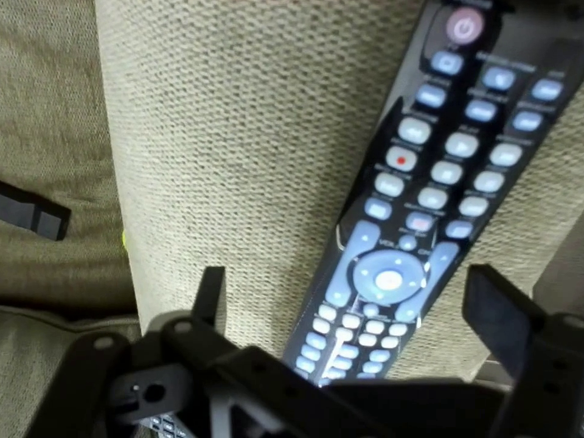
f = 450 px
Input: At what distance from the camera does the spot at (482,82) appear?
Output: about 0.129 meters
Input: Find the depth of the spot at (352,334).
Output: about 0.184 meters
Input: Quick one: the spot at (507,238) nearer the lens than the spot at (567,67)?
Output: no
Input: Which one's nearer, the spot at (145,271) or the spot at (261,72)?
Output: the spot at (261,72)
Input: Would you say the spot at (466,396) sits under 0.073 meters away from the camera?
Output: no
